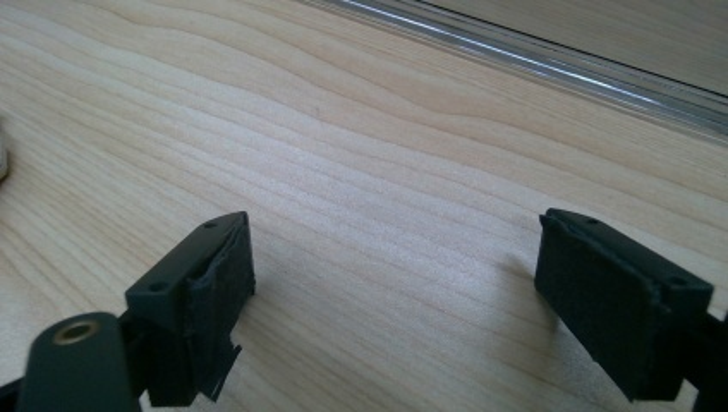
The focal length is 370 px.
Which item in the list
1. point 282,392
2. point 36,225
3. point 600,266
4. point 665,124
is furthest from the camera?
point 665,124

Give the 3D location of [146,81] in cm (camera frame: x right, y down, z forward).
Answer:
(-8.2, -4.7, 14.1)

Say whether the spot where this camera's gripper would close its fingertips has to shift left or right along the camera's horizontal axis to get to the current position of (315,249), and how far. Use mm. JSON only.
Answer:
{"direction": "left", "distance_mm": 23}

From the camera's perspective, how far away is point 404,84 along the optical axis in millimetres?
141

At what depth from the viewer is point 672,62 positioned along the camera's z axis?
14.7cm

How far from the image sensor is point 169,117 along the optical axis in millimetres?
132

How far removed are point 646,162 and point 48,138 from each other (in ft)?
0.670

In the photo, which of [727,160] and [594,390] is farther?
[727,160]

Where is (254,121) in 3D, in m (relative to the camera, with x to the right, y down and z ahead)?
(-0.038, -0.030, 0.132)

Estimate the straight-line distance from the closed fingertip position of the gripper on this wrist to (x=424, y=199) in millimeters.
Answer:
14

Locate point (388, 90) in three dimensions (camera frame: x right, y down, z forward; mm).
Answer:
(10, -43, 140)

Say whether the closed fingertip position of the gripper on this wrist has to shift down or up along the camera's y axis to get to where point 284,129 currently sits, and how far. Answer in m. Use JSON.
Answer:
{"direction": "up", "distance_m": 0.033}

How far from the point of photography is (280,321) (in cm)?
9.8

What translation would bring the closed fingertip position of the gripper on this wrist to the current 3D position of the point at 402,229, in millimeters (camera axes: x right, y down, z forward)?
(3, 0, -1)

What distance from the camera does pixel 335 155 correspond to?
12.5 cm

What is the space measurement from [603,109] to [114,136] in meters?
0.175

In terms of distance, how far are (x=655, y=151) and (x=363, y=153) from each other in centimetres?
10.0

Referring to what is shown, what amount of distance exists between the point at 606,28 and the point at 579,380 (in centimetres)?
14.4

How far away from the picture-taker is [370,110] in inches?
5.30

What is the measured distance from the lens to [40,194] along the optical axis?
117 millimetres

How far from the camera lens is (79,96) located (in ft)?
0.451

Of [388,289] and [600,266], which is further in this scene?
[388,289]

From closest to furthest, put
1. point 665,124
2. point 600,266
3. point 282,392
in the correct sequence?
1. point 600,266
2. point 282,392
3. point 665,124

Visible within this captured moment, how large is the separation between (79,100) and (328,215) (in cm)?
10.6

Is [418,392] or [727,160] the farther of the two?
[727,160]

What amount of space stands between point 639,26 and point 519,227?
117mm

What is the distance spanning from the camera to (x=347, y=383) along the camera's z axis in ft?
0.301
